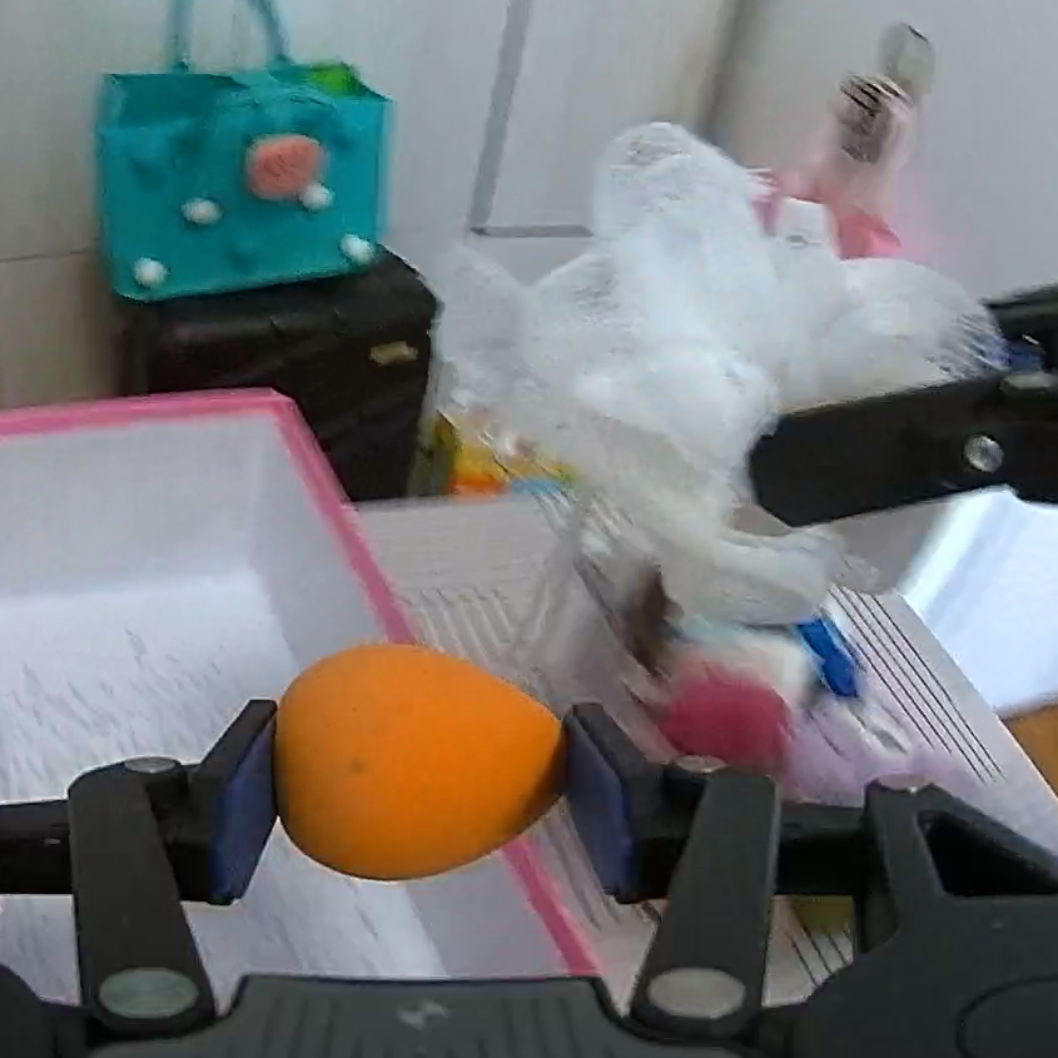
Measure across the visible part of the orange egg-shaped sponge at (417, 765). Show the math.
Real size ≈ 3.5 cm
Edges: (417, 646), (417, 877)
Size in pixels = 877 - 646 = 231 px
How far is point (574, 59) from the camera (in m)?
1.122
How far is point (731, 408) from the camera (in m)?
0.133
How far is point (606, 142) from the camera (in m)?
1.227
